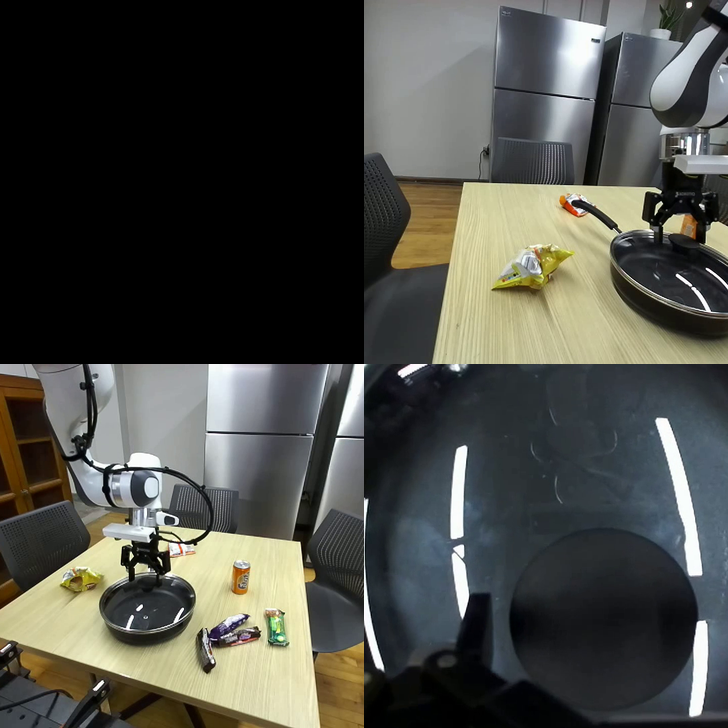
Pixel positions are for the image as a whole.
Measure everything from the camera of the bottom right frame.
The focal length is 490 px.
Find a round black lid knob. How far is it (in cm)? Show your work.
Location: (604, 621)
Endpoints: (603, 528), (603, 710)
Size in pixels = 710 - 528 = 182 px
Real size ≈ 5.5 cm
Depth = focal length × real size / size in pixels = 490 × 5.5 / 182 = 14.8 cm
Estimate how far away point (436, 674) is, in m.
0.107
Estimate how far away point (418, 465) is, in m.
0.255
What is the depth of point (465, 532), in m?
0.265
